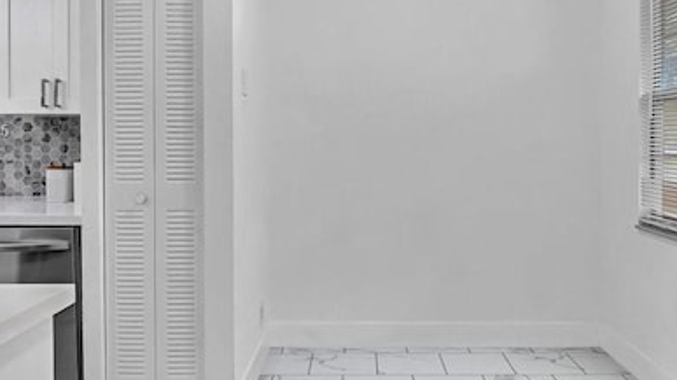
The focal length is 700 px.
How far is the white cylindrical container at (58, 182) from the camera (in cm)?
366.0
